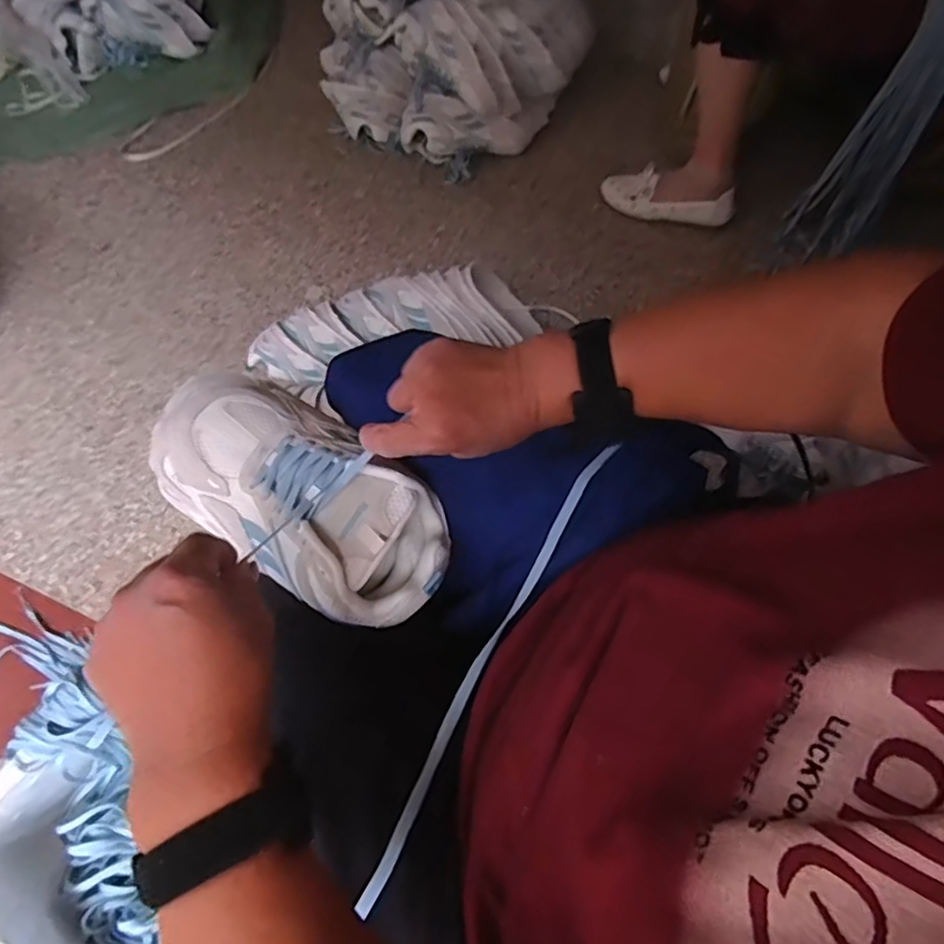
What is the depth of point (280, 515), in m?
0.423
